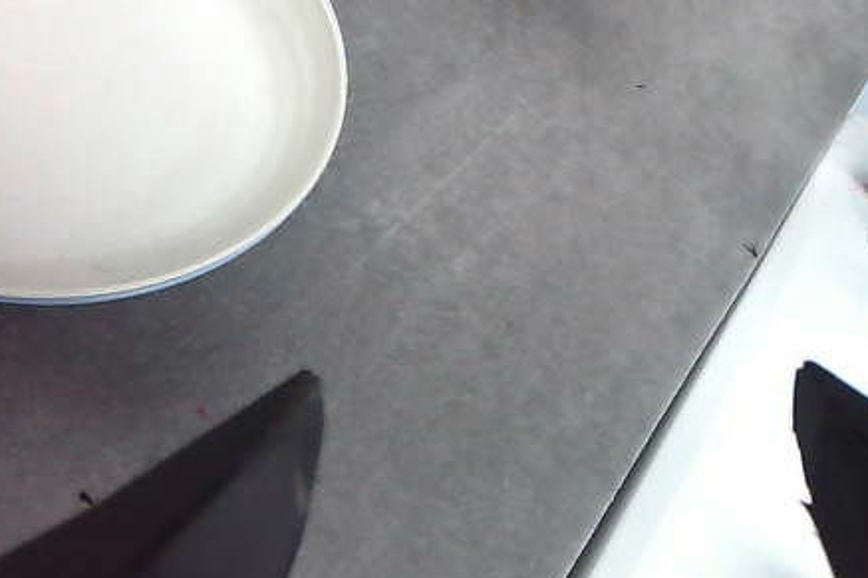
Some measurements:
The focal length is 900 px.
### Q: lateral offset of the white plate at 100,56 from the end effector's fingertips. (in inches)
Left 7 in

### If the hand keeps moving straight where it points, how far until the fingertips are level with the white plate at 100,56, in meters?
0.23 m

